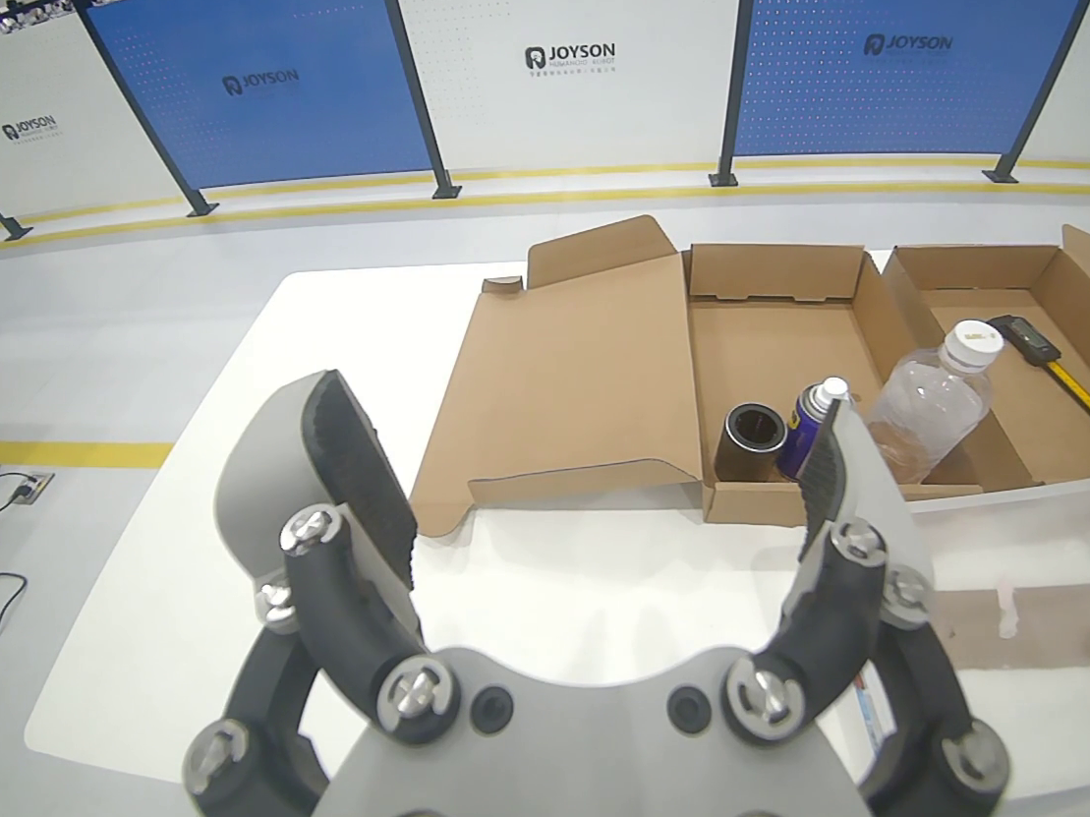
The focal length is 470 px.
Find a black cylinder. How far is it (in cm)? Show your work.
Location: (754, 431)
Edges: (721, 436), (777, 453)
Span in the image = √((777 − 721)² + (453 − 436)²) = 59 px
Actual span ≈ 4.6 cm
Distance = focal length × actual span / span in the image = 470 × 4.6 / 59 = 36.6 cm
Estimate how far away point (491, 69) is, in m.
2.135
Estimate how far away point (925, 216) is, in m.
2.114
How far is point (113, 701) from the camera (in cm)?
33.9
